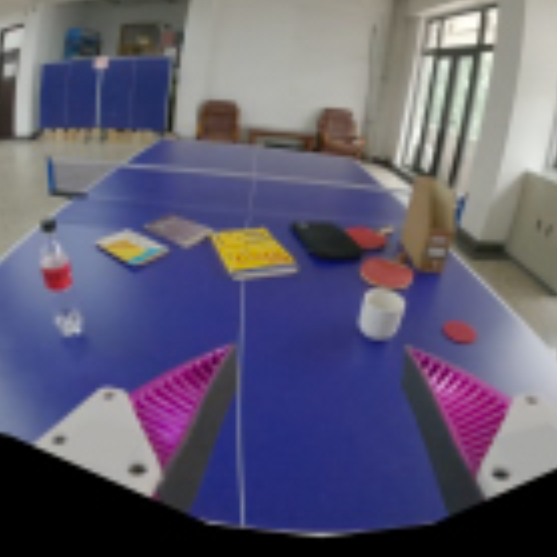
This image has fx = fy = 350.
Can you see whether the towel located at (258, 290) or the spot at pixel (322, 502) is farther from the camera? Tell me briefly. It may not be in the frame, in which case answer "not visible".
not visible
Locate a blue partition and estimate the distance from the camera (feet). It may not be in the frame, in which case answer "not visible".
(106, 94), 17 feet
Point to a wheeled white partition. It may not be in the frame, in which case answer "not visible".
not visible
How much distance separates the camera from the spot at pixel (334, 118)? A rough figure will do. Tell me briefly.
The camera is separated from the spot at pixel (334, 118) by 19 feet.
